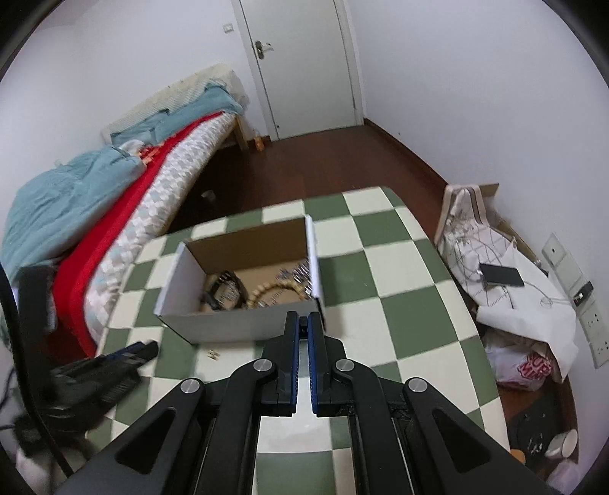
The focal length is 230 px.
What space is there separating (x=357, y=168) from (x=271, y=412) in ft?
5.05

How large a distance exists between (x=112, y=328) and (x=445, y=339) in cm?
51.4

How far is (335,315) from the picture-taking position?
267mm

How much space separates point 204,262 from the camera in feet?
1.08

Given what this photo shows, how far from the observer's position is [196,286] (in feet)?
1.03

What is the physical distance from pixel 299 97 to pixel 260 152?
658 millimetres

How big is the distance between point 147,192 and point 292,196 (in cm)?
82.1

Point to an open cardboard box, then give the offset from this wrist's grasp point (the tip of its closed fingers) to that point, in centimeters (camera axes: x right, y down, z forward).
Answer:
(244, 324), offset (-6.2, 3.1, 10.2)

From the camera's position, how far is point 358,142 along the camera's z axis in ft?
5.71

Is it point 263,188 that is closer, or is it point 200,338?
point 200,338

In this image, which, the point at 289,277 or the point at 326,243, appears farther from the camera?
the point at 326,243

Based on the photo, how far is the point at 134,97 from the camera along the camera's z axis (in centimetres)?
146.1

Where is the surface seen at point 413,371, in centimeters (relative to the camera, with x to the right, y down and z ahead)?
(11.2, 11.5, 20.1)

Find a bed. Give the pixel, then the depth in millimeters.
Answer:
(114,213), 559 millimeters

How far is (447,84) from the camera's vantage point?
690mm

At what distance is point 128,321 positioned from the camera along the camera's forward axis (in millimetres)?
315

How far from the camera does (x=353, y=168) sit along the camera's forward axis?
4.697ft

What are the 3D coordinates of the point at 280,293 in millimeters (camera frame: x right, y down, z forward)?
(-29, 45, 301)

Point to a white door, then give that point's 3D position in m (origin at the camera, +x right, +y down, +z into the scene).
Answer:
(301, 65), at (-0.019, -1.734, 1.577)

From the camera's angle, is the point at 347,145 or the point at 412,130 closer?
the point at 412,130

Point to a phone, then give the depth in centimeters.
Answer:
(499,275), 48.3 centimeters
